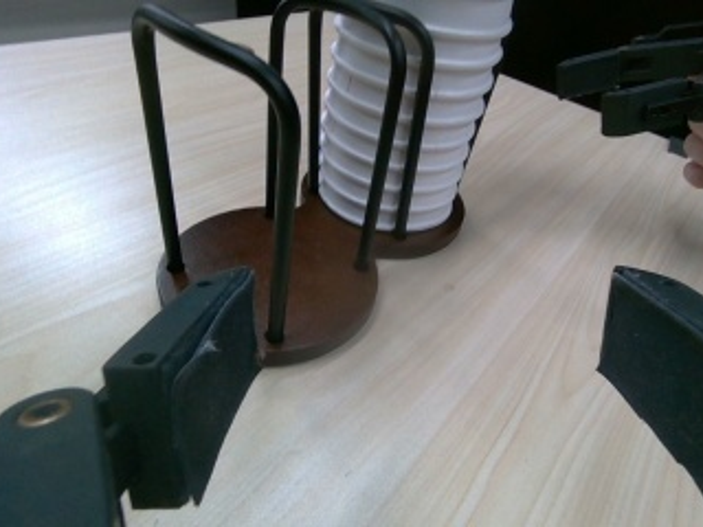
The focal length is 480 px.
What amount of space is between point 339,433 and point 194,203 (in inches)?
6.80

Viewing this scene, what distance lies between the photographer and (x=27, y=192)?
28.1 centimetres

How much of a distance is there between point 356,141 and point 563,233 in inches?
6.67

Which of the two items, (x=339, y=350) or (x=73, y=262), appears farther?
(x=73, y=262)

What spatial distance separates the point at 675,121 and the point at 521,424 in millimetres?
188

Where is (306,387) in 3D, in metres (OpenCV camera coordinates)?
(-0.019, 0.053, 0.206)

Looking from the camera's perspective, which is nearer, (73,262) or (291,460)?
(291,460)

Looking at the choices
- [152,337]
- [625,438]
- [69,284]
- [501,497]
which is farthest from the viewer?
[69,284]

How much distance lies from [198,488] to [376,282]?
178 mm

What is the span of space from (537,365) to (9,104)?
1.288 ft

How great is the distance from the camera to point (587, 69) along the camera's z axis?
306 mm

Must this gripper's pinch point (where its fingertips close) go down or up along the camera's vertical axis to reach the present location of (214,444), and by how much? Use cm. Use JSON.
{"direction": "down", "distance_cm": 2.3}

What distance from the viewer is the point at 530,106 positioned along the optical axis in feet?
1.66

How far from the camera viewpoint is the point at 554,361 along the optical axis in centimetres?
23.4

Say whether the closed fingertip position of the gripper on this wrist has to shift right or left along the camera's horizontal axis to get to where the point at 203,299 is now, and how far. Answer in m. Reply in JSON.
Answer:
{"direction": "left", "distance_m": 0.043}

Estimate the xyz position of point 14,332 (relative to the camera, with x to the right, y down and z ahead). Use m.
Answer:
(-0.141, 0.029, 0.210)

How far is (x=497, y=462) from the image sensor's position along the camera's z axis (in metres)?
0.19

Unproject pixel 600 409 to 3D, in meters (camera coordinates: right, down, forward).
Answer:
(0.117, 0.069, 0.215)

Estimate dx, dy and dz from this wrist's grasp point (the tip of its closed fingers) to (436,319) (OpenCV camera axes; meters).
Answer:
(0.027, 0.022, 0.134)

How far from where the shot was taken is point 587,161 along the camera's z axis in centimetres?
42.2

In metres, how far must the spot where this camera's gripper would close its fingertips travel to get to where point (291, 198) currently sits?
0.06

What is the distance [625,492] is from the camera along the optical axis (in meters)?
0.18

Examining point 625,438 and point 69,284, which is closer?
point 625,438

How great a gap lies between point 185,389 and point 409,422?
0.479ft

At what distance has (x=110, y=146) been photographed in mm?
330

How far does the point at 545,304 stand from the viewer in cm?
26.6

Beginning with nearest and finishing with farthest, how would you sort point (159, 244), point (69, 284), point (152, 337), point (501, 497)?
point (152, 337) < point (501, 497) < point (69, 284) < point (159, 244)
